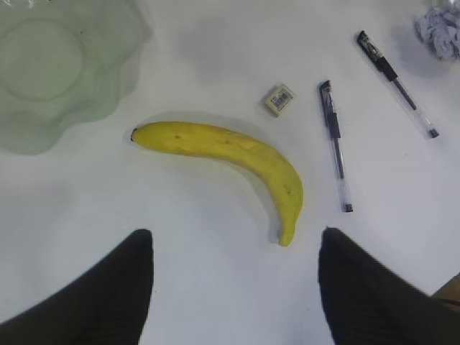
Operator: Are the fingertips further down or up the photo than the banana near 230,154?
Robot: down
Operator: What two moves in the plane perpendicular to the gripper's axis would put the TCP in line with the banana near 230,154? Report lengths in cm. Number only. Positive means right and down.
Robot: [-0.4, 4.7]
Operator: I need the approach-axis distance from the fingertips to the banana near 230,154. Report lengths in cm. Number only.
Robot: 22.6
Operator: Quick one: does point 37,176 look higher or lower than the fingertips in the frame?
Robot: higher
